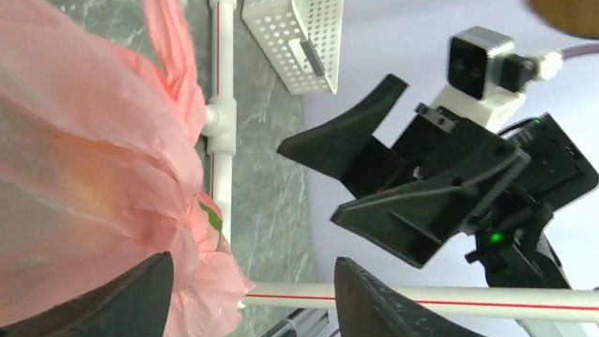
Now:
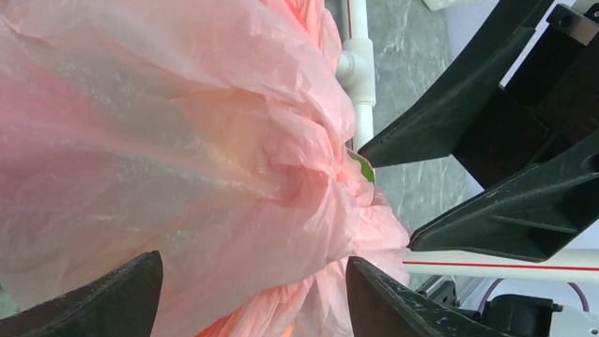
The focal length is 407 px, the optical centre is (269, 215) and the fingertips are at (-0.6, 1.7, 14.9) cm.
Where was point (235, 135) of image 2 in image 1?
[102, 179]
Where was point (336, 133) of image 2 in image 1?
[186, 188]
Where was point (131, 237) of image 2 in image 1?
out of view
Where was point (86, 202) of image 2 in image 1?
out of view
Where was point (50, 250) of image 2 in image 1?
out of view
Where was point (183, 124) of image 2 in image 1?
[55, 162]
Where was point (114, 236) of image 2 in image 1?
out of view
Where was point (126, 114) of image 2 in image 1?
out of view
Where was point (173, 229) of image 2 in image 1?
[32, 253]
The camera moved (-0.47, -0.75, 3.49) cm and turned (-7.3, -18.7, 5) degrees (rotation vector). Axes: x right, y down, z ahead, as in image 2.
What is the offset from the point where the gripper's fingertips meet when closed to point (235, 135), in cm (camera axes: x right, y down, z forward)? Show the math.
Same point in image 1: (102, 179)
Lens distortion: small
With the camera's turn undone = (102, 179) rotated by (7.3, 18.7, -5) degrees = (237, 139)
Parallax in y = 139 - 135 = 4 px, too small to triangulate
Estimated depth ≈ 14.3 cm
Right of the camera = (x - centre x) * depth / focal length = (235 - 269) * 14.3 / 407 = -1.2 cm
Down from the camera = (y - centre y) * depth / focal length = (135 - 215) * 14.3 / 407 = -2.8 cm
From the fingertips = (right, down, depth) - fingertips = (-1.2, -2.8, 14.3) - (-0.6, 1.7, 14.9) = (-0.6, -4.5, -0.6) cm
Between the fingers? no
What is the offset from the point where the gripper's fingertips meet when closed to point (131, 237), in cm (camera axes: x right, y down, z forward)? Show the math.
Same point in image 1: out of view, so can't triangulate
Estimated depth ≈ 15.5 cm
Right of the camera = (x - centre x) * depth / focal length = (131 - 269) * 15.5 / 407 = -5.3 cm
Down from the camera = (y - centre y) * depth / focal length = (237 - 215) * 15.5 / 407 = 0.8 cm
From the fingertips = (right, down, depth) - fingertips = (-5.3, 0.8, 15.5) - (-0.6, 1.7, 14.9) = (-4.7, -0.9, 0.6) cm
Between the fingers? maybe
